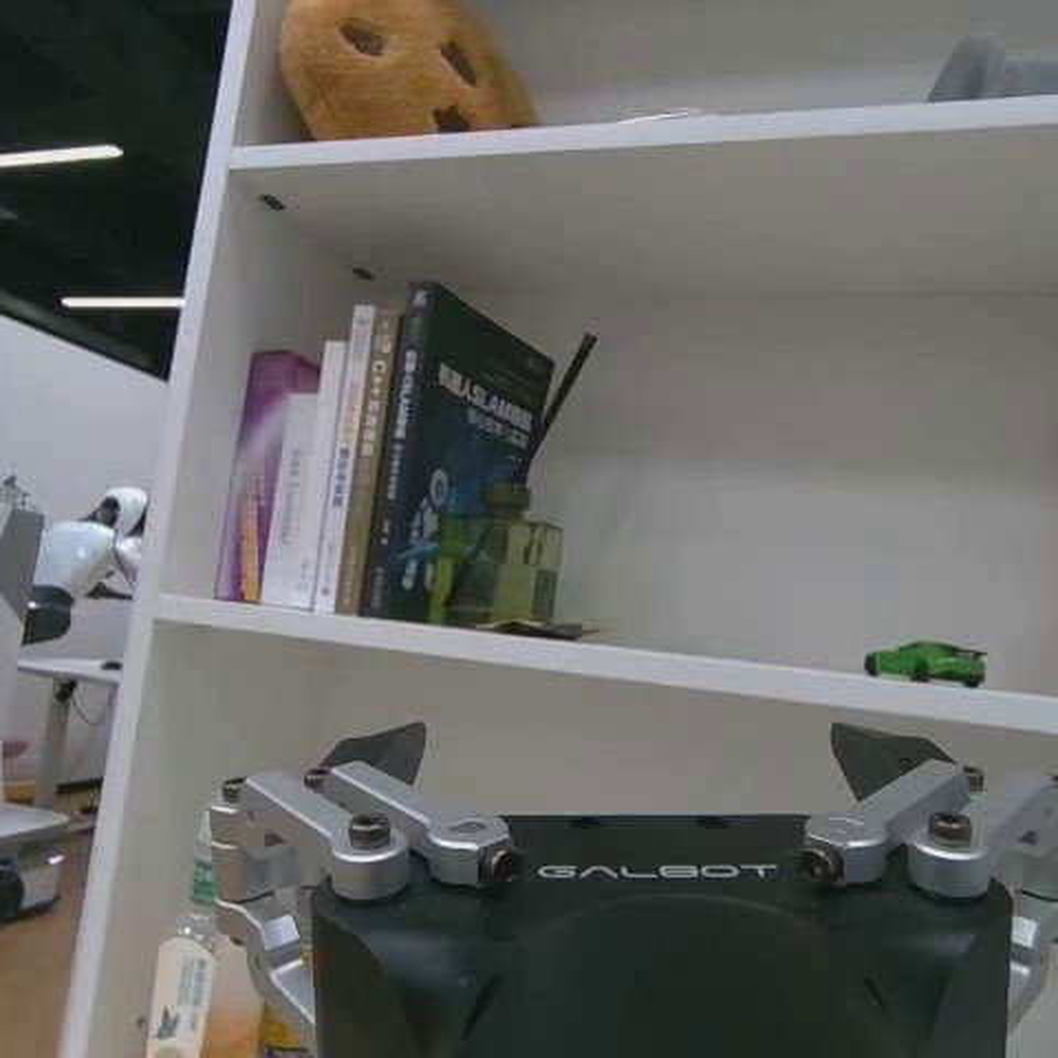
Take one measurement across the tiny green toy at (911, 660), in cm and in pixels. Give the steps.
Actual span ≈ 7.2 cm
Opposite edges: (867, 657), (984, 667)
Span in pixels = √((984 − 867)² + (667 − 657)²) = 117 px
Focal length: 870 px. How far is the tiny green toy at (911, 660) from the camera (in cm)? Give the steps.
Distance = focal length × actual span ÷ span in pixels = 870 × 7.2 ÷ 117 = 53.5 cm
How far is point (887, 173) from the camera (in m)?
0.56
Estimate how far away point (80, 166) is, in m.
5.88
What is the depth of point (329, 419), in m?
0.67
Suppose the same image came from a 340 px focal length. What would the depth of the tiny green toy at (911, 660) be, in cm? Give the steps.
Distance = focal length × actual span ÷ span in pixels = 340 × 7.2 ÷ 117 = 20.9 cm
